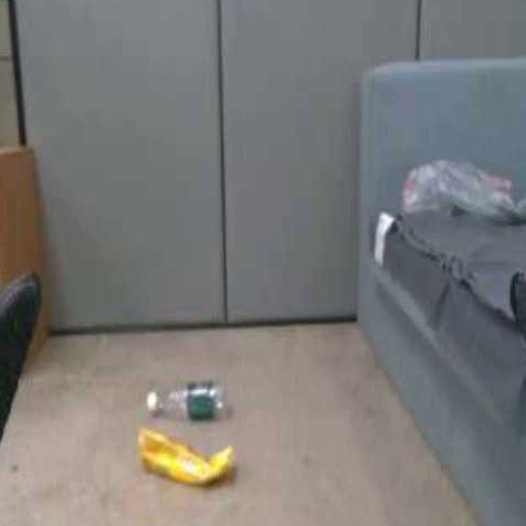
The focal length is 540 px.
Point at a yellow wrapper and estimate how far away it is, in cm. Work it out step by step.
Location: (168, 458)
Edge pixels: (138, 450), (232, 470)
Size in the image = sqrt((232 - 138)^2 + (470 - 450)^2) = 96 px
True size ≈ 18.2 cm
Depth = focal length * true size / size in the image = 540 * 18.2 / 96 = 102.4 cm
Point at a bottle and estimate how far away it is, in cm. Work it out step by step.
Location: (201, 400)
Edge pixels: (148, 407), (224, 398)
Size in the image = sqrt((224 - 148)^2 + (407 - 398)^2) = 77 px
True size ≈ 16.9 cm
Depth = focal length * true size / size in the image = 540 * 16.9 / 77 = 118.5 cm
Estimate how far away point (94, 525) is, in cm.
90.7
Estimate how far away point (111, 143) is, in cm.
152.4
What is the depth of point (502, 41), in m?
1.481
